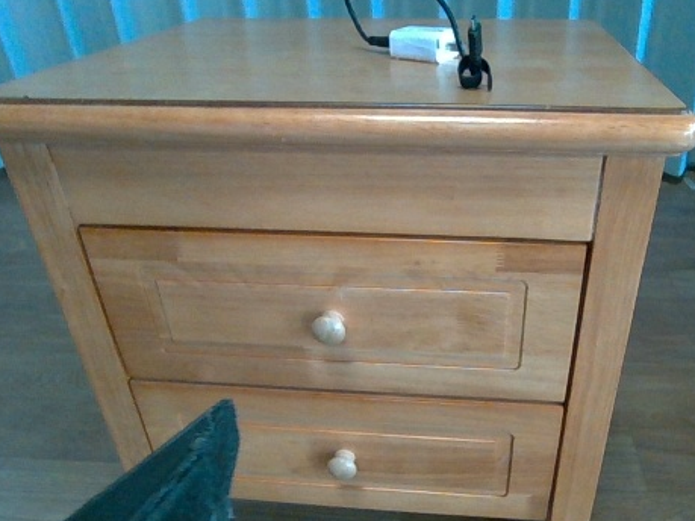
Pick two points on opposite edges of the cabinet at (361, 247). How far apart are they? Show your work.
True size ~ 45.6 cm
Endpoints: (1, 154), (632, 317)
Size in pixels = sqrt((632 - 1)**2 + (317 - 154)**2) = 652 px
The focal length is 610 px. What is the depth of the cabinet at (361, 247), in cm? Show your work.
Depth = focal length * true size / size in pixels = 610 * 45.6 / 652 = 42.7 cm
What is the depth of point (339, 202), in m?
0.409
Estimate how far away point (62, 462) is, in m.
0.767
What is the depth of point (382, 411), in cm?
50.6
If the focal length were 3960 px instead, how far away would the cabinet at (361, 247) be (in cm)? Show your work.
Depth = focal length * true size / size in pixels = 3960 * 45.6 / 652 = 277.0 cm
